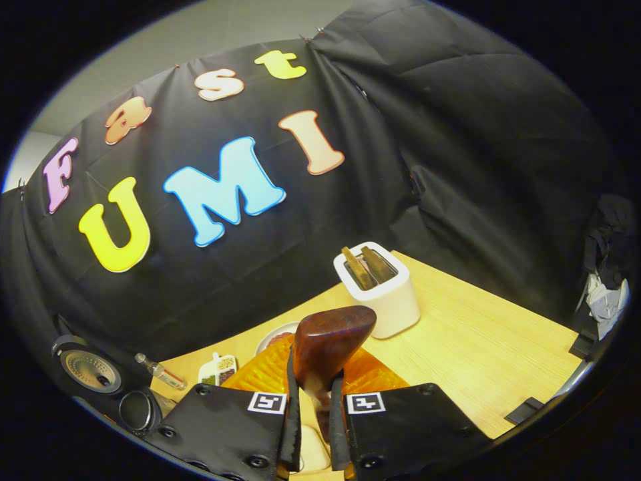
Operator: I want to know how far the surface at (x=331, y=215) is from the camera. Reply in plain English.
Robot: Roughly 80.4 cm.
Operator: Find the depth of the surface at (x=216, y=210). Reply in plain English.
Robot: About 66.0 cm.
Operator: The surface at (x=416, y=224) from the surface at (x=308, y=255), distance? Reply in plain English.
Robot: ~48.6 cm
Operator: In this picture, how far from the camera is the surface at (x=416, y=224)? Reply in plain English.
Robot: It's about 86.3 cm away.
